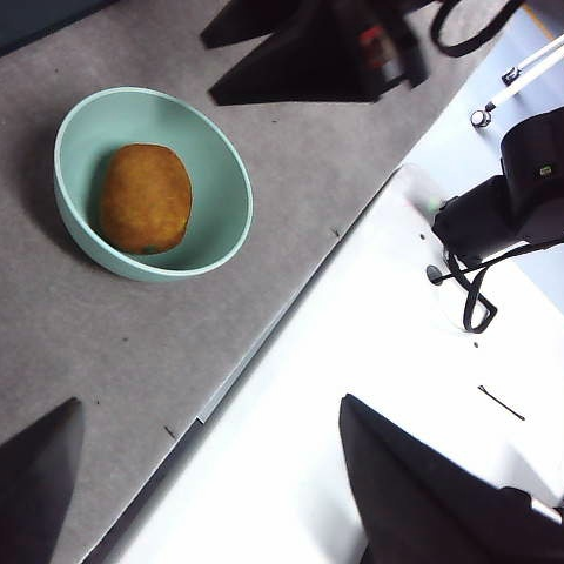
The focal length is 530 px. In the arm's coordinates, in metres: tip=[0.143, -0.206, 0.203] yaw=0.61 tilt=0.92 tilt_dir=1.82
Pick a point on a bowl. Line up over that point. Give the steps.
Bowl: at (114, 118)
Where the gripper would land: (62, 493)
Error right in the picture ≈ -0.004 m
Error up in the picture ≈ 0.214 m
Picture right, in the arm's axes = (cos(yaw), sin(yaw)) = (cos(0.61), sin(0.61)) = (0.820, 0.573)
Picture up, in the arm's axes = (-sin(yaw), cos(yaw)) = (-0.573, 0.820)
Move = error right · picture right + error up · picture up = -0.004 · (0.820, 0.573) + 0.214 · (-0.573, 0.820) = (-0.126, 0.173) m
Target = tip + move = (0.143, -0.206) + (-0.126, 0.173) = (0.017, -0.033) m
Distance to move = √((-0.126)² + 0.173²) = 0.214 m
Lined up before the move (within 0.02 m)? 0.214 ≥ 0.02, so no
